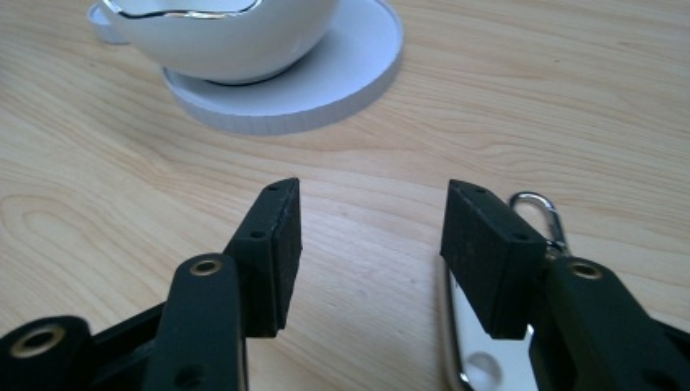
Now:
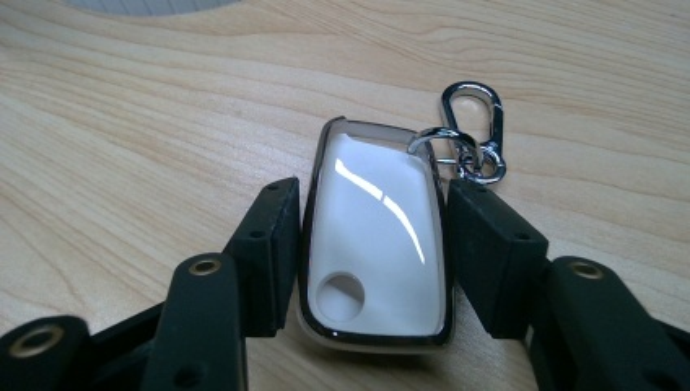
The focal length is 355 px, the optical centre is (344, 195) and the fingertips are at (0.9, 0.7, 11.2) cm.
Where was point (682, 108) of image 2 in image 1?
out of view
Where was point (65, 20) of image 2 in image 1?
[209, 140]
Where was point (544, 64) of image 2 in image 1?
[580, 174]
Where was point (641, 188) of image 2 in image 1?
[674, 280]
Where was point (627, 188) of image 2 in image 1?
[661, 280]
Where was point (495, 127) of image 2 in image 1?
[557, 229]
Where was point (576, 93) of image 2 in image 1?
[610, 199]
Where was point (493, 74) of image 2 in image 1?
[540, 182]
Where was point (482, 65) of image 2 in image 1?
[530, 175]
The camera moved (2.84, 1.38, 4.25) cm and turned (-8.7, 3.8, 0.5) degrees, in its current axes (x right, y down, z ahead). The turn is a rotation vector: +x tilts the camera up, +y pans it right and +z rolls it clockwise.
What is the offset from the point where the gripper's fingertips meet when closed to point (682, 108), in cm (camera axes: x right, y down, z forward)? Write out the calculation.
In image 1: out of view, so can't triangulate
Depth by eye ≈ 13.5 cm
Right of the camera = (x − centre x) × depth ÷ focal length = (682 − 344) × 13.5 ÷ 355 = 12.9 cm
Down from the camera = (y − centre y) × depth ÷ focal length = (108 − 195) × 13.5 ÷ 355 = -3.3 cm
Offset = (right, down, depth) − fingertips = (12.9, -3.3, 13.5) − (0.9, 0.7, 11.2) = (12.0, -4.0, 2.3) cm
Between the fingers? no
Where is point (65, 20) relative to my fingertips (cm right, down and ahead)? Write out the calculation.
In image 1: (209, 140)
Lens distortion: small
Without the rotation = (209, 140) rotated by (8.7, -3.8, -0.5) degrees = (175, 82)
Parallax in x = 175 − 65 = 110 px
Pixels from centre = 175 − 344 = -169 px
Depth = (focal length × move right − pixels from centre × move ahead) ÷ parallax = (355 × 2.84 − (-169) × 4.25) ÷ 110 = (1008.2 − (-718.25)) ÷ 110 = 1726.45 ÷ 110 = 15.7 cm
Right of the camera = (x − centre x) × depth ÷ focal length = (65 − 344) × 15.7 ÷ 355 = -12.3 cm
Down from the camera = (y − centre y) × depth ÷ focal length = (20 − 195) × 15.7 ÷ 355 = -7.7 cm
Offset = (right, down, depth) − fingertips = (-12.3, -7.7, 15.7) − (0.9, 0.7, 11.2) = (-13.2, -8.4, 4.5) cm
Between the fingers? no
